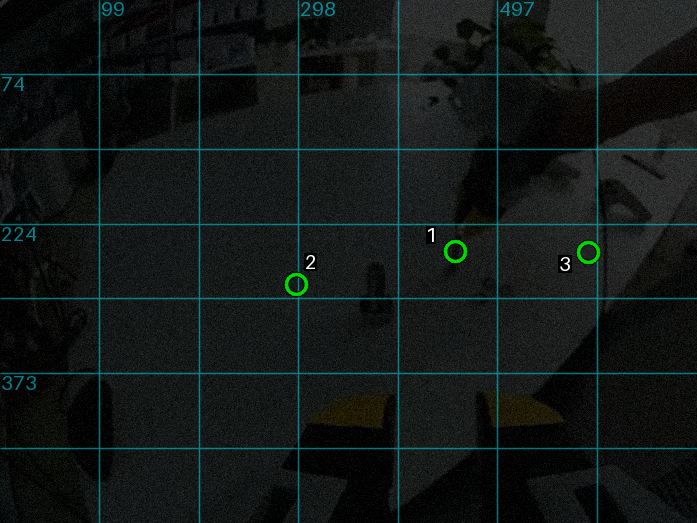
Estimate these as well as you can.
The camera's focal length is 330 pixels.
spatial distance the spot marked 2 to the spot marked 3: 16.8 in
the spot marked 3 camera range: 16.1 in
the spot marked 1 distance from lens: 15.7 in
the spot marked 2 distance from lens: 16.1 in
